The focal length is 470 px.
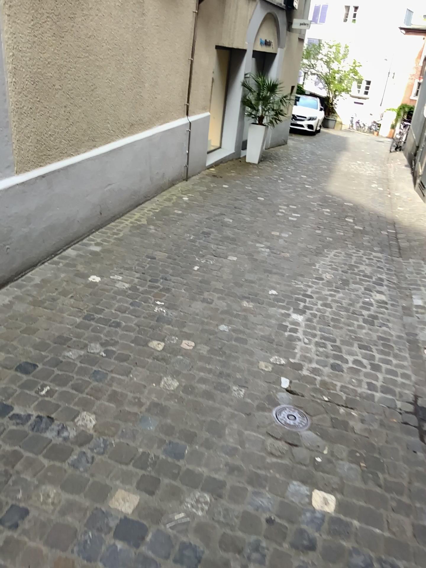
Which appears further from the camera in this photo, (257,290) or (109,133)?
(109,133)

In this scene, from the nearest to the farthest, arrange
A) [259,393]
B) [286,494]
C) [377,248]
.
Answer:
[286,494] → [259,393] → [377,248]

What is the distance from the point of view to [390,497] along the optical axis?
1939mm

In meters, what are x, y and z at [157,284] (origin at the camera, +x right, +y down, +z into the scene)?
(-0.40, 0.05, 3.48)

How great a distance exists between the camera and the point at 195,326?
301cm

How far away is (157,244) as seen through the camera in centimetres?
423

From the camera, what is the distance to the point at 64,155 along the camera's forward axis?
3492mm

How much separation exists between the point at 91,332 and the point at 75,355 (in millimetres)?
245

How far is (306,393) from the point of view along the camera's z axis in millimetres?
2520

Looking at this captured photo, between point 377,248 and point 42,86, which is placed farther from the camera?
point 377,248

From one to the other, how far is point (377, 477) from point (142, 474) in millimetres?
1005

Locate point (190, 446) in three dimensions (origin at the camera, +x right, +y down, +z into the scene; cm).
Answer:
(-9, 73, 205)

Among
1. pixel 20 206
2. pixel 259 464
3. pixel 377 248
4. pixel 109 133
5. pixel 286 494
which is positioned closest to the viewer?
pixel 286 494

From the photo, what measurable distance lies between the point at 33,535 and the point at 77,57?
312cm

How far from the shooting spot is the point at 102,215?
4297 millimetres

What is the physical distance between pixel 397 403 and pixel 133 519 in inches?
60.8

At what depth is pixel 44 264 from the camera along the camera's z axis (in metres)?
3.49

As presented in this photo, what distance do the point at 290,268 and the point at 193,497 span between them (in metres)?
2.59

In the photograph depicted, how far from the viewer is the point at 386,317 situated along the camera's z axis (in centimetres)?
348

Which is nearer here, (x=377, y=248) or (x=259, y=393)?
(x=259, y=393)

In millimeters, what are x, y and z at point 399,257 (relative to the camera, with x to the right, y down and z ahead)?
(1898, -207, 4777)

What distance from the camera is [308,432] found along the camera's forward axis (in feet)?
7.32

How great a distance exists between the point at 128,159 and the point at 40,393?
297 cm
